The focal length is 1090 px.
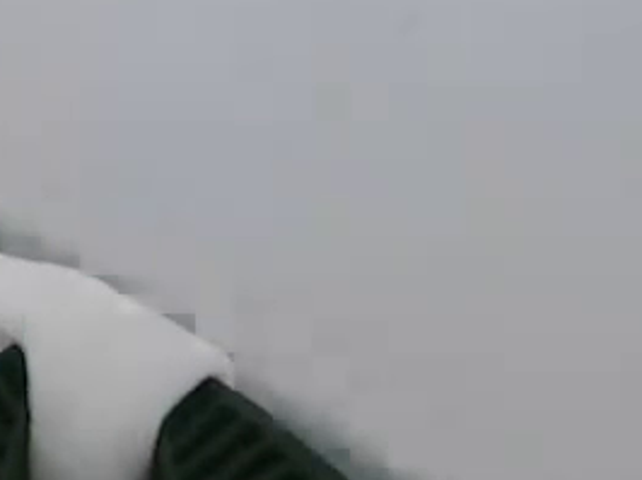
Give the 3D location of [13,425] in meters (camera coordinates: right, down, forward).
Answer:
(-0.032, 0.019, 0.111)

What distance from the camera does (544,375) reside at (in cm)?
34.9

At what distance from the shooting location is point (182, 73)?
0.288m

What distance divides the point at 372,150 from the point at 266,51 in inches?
1.60

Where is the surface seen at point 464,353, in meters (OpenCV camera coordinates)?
(0.044, 0.035, 0.348)

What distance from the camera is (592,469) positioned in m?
0.378

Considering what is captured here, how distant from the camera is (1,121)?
1.013 ft

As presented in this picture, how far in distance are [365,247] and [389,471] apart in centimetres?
10.4

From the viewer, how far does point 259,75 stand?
11.24 inches

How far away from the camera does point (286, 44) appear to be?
279mm

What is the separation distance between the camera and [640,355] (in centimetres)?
33.6

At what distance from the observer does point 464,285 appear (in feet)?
1.074

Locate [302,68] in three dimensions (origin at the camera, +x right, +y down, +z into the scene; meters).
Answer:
(-0.005, -0.045, 0.282)

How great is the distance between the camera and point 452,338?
344 millimetres

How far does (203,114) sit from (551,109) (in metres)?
0.091

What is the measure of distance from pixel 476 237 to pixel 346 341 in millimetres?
62
